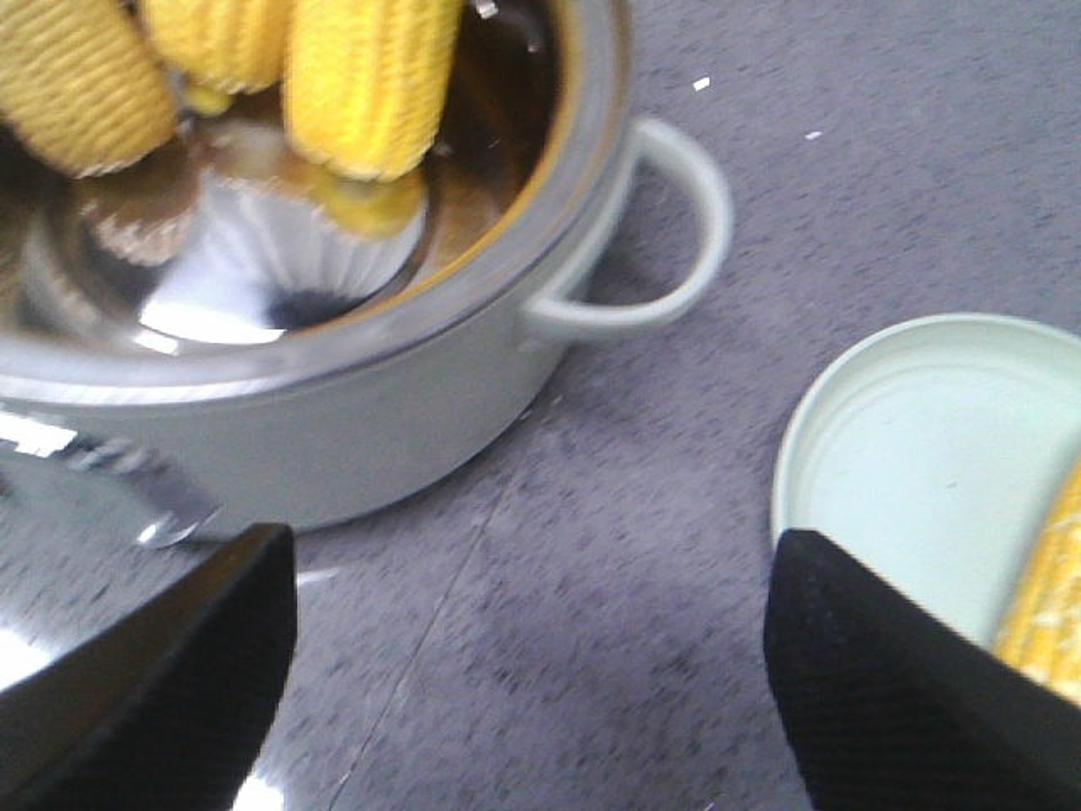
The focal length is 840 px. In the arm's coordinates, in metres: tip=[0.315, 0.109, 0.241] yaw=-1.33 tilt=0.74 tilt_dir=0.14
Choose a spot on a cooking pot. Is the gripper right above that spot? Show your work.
Cooking pot: at (309, 426)
Going straight down, the gripper lands at: (478, 653)
Offset right in the picture ≈ -0.047 m
Offset up in the picture ≈ 0.046 m
Picture right, in the arm's axes = (cos(yaw), sin(yaw)) = (cos(-1.33), sin(-1.33)) = (0.238, -0.971)
Picture up, in the arm's axes = (-sin(yaw), cos(yaw)) = (0.971, 0.238)
Move = offset right × picture right + offset up × picture up = -0.047 × (0.238, -0.971) + 0.046 × (0.971, 0.238) = (0.033, 0.057) m
New position = tip + move = (0.315, 0.109) + (0.033, 0.057) = (0.348, 0.166) m
Length of the move = √(0.033² + 0.057²) = 0.066 m
Lined up (within 0.02 m)? 0.066 ≥ 0.02, so no
